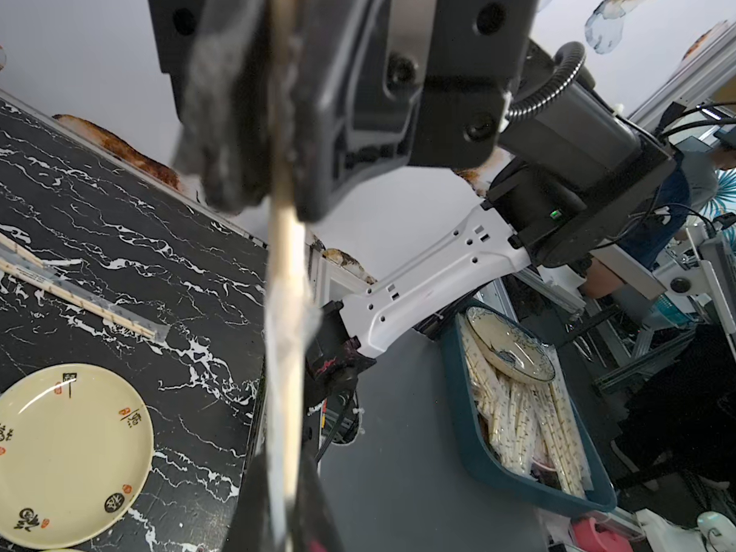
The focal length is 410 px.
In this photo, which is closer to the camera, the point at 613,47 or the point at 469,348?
the point at 613,47

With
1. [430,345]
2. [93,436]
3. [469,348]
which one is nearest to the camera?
[93,436]

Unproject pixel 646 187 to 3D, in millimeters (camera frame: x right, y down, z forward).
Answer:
(195, -62, 339)

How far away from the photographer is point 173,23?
0.302ft

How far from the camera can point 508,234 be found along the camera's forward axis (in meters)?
0.407

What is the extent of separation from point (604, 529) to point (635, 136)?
0.739m

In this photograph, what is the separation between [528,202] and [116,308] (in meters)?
0.456

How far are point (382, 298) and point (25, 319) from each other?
1.269ft

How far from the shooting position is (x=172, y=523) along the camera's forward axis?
0.377 meters

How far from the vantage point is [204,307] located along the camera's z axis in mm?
542

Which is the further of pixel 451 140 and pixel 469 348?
pixel 469 348

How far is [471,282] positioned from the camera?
1.416 feet

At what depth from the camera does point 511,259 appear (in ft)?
1.348

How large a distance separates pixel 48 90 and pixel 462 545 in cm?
90.3

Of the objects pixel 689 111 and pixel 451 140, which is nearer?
pixel 451 140

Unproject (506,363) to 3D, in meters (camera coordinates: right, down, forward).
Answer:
(0.241, 0.145, 0.824)

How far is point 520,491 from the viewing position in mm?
667

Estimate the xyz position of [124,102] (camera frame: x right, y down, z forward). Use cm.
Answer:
(-40.4, -27.1, 59.5)

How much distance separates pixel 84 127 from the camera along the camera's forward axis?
61.5cm

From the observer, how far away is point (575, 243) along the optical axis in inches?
14.74

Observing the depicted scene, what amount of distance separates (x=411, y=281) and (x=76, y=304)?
1.254ft

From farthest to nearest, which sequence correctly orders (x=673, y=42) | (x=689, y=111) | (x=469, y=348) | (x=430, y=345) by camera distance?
(x=430, y=345), (x=469, y=348), (x=673, y=42), (x=689, y=111)

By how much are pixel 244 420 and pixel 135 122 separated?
1.617 feet
